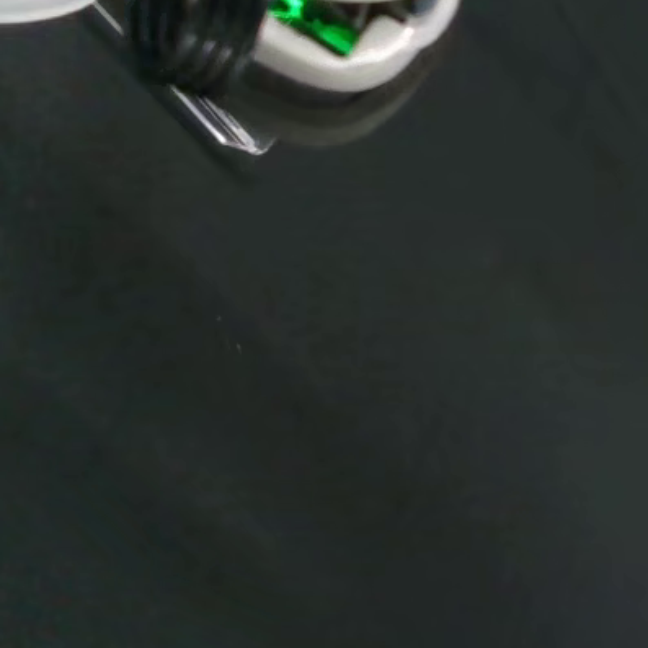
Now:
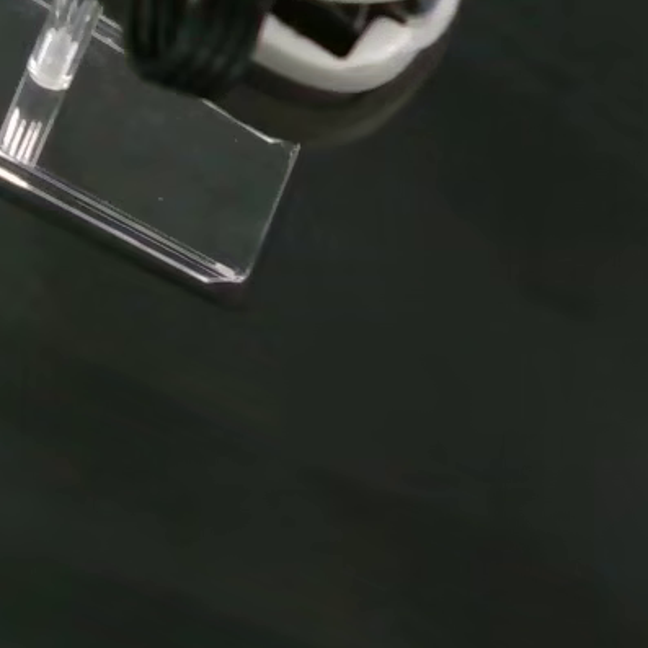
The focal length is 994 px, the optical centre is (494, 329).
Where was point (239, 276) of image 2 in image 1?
[256, 149]
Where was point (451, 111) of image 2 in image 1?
[490, 56]
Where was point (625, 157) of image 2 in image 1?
[629, 156]
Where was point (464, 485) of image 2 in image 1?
[402, 419]
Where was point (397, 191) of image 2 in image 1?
[421, 116]
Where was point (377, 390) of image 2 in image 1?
[351, 304]
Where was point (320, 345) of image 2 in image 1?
[312, 242]
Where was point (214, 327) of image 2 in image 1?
[219, 190]
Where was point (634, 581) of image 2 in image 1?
[523, 555]
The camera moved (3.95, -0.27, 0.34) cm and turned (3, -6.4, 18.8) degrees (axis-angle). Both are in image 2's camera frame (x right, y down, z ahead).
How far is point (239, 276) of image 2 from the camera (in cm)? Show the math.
In image 1: (256, 149)
Lens distortion: small
Corrected for the turn = (256, 149) rotated by (-3, 6.4, -18.8) degrees = (335, 271)
Shift in x = 335 - 239 = 96 px
Pixels from centre = 335 - 494 = -159 px
Depth = (focal length * move right - pixels from centre * move ahead) / shift = (994 * 3.95 - (-159) * 0.34) / 96 = (3926.3 - (-54.06)) / 96 = 3980.36 / 96 = 41.5 cm
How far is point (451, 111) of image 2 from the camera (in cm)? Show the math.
In image 1: (490, 56)
Lens distortion: small
Corrected for the turn = (490, 56) rotated by (-3, 6.4, -18.8) degrees = (520, 108)
Shift in x = 520 - 451 = 69 px
Pixels from centre = 520 - 494 = 26 px
Depth = (focal length * move right - pixels from centre * move ahead) / shift = (994 * 3.95 - 26 * 0.34) / 69 = (3926.3 - 8.84) / 69 = 3917.46 / 69 = 56.8 cm
